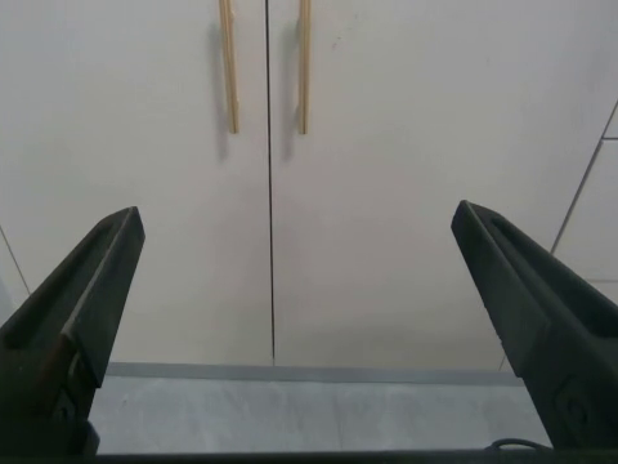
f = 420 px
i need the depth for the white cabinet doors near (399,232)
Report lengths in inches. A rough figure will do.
The white cabinet doors near (399,232) is at a depth of 23 inches.

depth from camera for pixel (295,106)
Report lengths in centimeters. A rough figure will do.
The range from the camera to pixel (295,106) is 47 centimeters.

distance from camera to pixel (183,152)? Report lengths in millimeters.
Pixel (183,152) has a depth from the camera of 495 millimeters.

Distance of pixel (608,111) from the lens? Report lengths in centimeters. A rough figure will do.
Along the camera's viewing axis, pixel (608,111) is 49 centimeters out.

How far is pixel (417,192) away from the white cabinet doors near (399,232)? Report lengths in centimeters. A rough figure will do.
The distance from pixel (417,192) to the white cabinet doors near (399,232) is 6 centimeters.

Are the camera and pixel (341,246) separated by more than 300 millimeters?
yes

